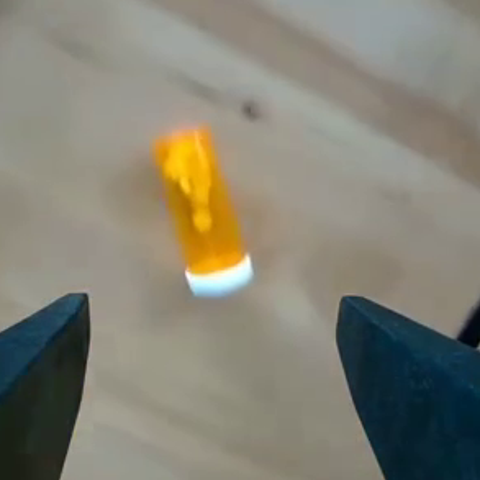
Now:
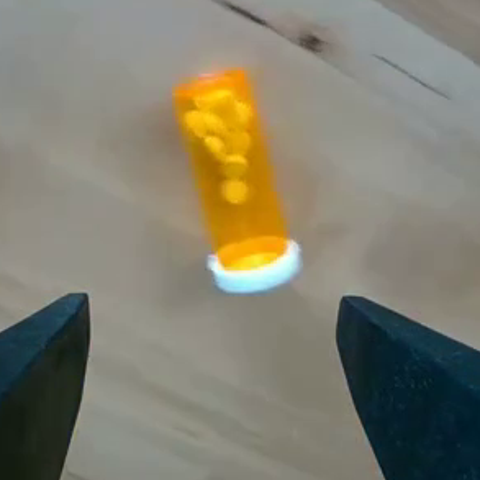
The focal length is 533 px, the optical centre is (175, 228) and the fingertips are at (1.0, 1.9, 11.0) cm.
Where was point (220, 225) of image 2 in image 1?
[191, 248]
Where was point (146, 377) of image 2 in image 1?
[134, 387]
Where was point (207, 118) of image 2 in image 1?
[179, 165]
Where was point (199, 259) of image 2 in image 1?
[174, 278]
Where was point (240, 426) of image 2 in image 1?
[218, 432]
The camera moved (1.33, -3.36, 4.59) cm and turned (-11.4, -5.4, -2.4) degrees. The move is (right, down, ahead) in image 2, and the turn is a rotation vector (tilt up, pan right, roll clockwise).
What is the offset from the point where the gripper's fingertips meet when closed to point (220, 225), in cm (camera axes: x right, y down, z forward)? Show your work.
Match in image 1: (191, 248)
Lens distortion: small
Without the rotation = (191, 248) rotated by (11.4, 5.4, 2.4) degrees = (244, 143)
Shift in y = 143 − 225 = -82 px
Pixels from centre = 143 − 228 = -85 px
Depth = (focal length × move down − pixels from centre × move ahead) / shift = (533 × (-3.36) − (-85) × 4.59) / (-82) = (-1790.88 − (-390.15)) / (-82) = -1400.73 / (-82) = 17.1 cm
Right of the camera = (x − centre x) × depth / focal length = (220 − 175) × 17.1 / 533 = 1.4 cm
Down from the camera = (y − centre y) × depth / focal length = (225 − 228) × 17.1 / 533 = -0.1 cm
Offset = (right, down, depth) − fingertips = (1.4, -0.1, 17.1) − (1.0, 1.9, 11.0) = (0.4, -2.0, 6.1) cm
Between the fingers? no
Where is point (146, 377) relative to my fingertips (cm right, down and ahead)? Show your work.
Match in image 1: (134, 387)
Lens distortion: small
Without the rotation = (134, 387) rotated by (11.4, 5.4, 2.4) degrees = (181, 276)
Shift in y = 276 − 377 = -101 px
Pixels from centre = 276 − 228 = 48 px
Depth = (focal length × move down − pixels from centre × move ahead) / shift = (533 × (-3.36) − 48 × 4.59) / (-101) = (-1790.88 − 220.32) / (-101) = -2011.2 / (-101) = 19.9 cm
Right of the camera = (x − centre x) × depth / focal length = (146 − 175) × 19.9 / 533 = -1.1 cm
Down from the camera = (y − centre y) × depth / focal length = (377 − 228) × 19.9 / 533 = 5.6 cm
Offset = (right, down, depth) − fingertips = (-1.1, 5.6, 19.9) − (1.0, 1.9, 11.0) = (-2.1, 3.7, 8.9) cm
Between the fingers? no
